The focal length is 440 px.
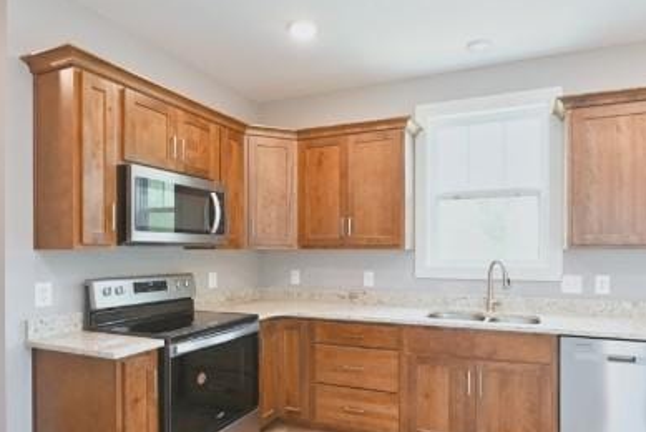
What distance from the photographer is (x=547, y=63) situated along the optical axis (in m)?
3.22

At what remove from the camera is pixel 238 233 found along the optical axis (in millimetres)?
3505

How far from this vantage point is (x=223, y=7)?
9.13 feet

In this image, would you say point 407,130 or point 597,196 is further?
point 407,130

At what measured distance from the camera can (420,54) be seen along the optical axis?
10.8 ft

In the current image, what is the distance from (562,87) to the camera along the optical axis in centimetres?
315

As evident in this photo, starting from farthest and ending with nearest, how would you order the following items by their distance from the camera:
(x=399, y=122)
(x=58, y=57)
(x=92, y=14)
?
(x=399, y=122) → (x=92, y=14) → (x=58, y=57)

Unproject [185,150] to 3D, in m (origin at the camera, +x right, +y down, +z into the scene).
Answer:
(-0.89, -0.42, 3.03)

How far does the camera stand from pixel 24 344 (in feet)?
7.73

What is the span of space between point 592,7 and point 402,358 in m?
2.46

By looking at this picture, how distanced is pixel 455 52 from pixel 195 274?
8.48ft

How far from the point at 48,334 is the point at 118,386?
611mm

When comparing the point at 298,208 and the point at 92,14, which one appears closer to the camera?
the point at 92,14

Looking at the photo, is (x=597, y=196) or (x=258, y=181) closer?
(x=597, y=196)

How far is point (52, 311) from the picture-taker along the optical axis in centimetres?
248

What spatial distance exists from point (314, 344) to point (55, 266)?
1.72 m

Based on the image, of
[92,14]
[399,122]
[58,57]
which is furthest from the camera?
[399,122]

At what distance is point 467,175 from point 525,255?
779 mm

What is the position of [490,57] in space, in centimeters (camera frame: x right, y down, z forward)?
(125, -117, 328)

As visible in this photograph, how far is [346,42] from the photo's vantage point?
317 cm

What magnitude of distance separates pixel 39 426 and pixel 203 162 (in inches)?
71.4

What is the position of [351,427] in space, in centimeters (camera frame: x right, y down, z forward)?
(21, 154, 310)

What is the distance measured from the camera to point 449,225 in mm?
3571
